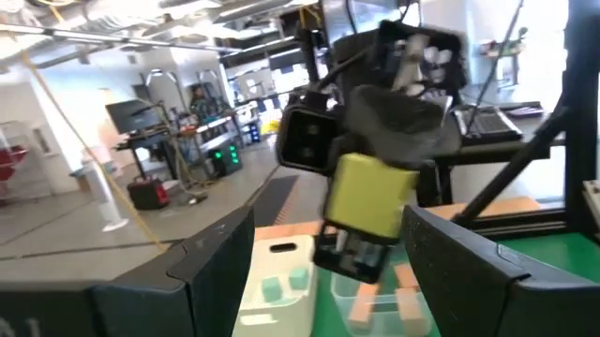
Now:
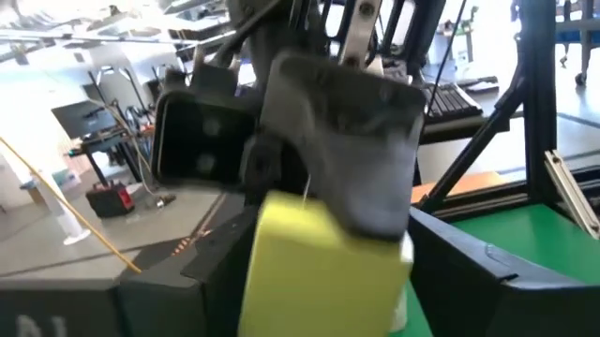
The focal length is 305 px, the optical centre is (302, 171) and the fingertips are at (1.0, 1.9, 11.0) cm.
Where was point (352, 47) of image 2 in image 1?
[403, 80]
